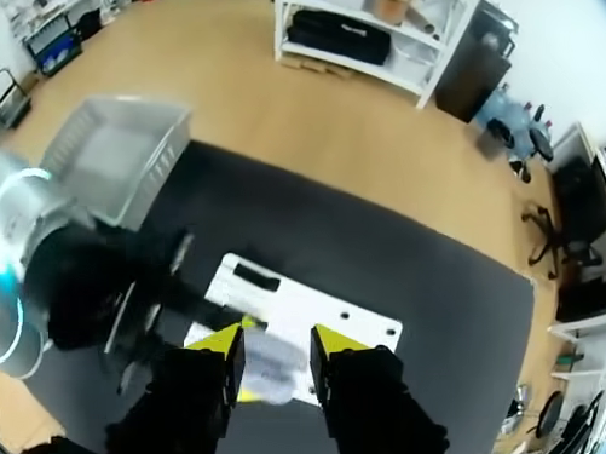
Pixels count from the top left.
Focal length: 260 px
Prompt: If I'm looking through this camera, how far away is the white board seen at (367, 319)?
Response: 361 millimetres

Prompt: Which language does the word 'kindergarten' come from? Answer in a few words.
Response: German

Prompt: For my depth test, please say which of point (275, 266) and the point seen at (265, 372) is the farther object.
Response: point (275, 266)

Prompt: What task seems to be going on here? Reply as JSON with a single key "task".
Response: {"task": "handling an item over a white board with two robot arms"}

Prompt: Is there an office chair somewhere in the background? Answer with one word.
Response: Yes

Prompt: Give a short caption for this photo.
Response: Robot grippers over a black table

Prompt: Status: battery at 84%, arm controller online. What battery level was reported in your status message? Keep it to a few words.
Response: 84%

